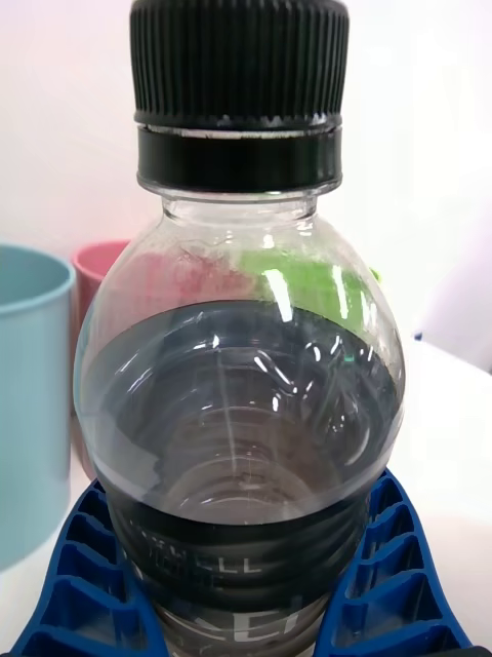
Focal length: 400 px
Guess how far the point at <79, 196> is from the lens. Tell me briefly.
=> Roughly 393 mm.
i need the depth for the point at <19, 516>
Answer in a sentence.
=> It's roughly 304 mm from the lens.
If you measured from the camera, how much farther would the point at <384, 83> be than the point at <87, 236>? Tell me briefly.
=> Close to 146 mm.
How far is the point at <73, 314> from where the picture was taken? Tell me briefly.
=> Close to 315 mm.
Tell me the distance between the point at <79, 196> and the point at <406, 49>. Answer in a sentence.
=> It's about 494 mm.
